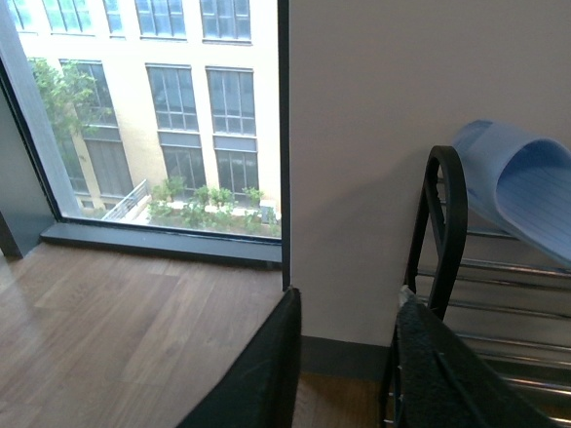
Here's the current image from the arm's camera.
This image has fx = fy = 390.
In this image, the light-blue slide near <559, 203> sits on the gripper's right.
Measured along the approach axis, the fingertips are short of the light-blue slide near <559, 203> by twenty-six centimetres.
